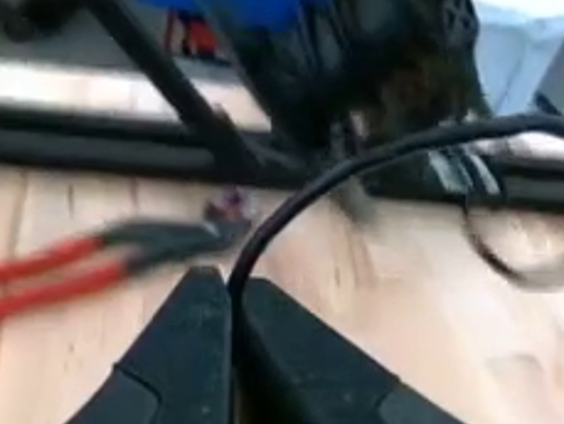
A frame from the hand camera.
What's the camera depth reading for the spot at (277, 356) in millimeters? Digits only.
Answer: 82
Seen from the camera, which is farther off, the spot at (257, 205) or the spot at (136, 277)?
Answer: spot at (257, 205)
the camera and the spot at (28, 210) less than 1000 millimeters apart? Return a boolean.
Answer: true
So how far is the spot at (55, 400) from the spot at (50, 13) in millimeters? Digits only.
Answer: 265
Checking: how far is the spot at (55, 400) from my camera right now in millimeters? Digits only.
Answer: 440
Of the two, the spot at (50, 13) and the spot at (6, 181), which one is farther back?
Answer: spot at (6, 181)
